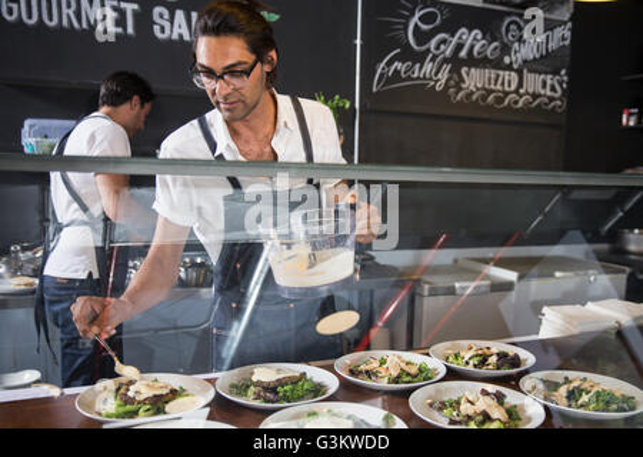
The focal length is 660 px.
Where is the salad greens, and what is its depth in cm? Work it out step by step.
Pixel: (279, 392)
Opposite edges: (230, 392), (326, 389)
Span in the image = √((326 − 230)² + (392 − 389)²) = 96 px
Real span ≈ 20.0 cm
Depth = focal length × real span / span in the image = 660 × 20.0 / 96 = 137.5 cm
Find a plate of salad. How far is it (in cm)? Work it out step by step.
Pixel: (145, 397)
Opposite edges: (76, 403), (213, 390)
Span in the image = √((213 − 76)² + (403 − 390)²) = 138 px
Real span ≈ 27.1 cm
Depth = focal length × real span / span in the image = 660 × 27.1 / 138 = 129.6 cm
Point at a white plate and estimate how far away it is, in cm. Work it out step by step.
Pixel: (333, 406)
Opposite edges: (266, 417), (400, 419)
Span in the image = √((400 − 266)² + (419 − 417)²) = 134 px
Real span ≈ 26.5 cm
Depth = focal length × real span / span in the image = 660 × 26.5 / 134 = 130.5 cm
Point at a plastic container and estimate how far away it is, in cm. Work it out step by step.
Pixel: (313, 253)
Opposite edges: (279, 292), (352, 212)
Span in the image = √((352 − 279)² + (292 − 212)²) = 108 px
Real span ≈ 23.1 cm
Depth = focal length × real span / span in the image = 660 × 23.1 / 108 = 141.2 cm
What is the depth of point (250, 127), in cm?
177.6
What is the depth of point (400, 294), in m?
1.781
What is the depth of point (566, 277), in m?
1.860
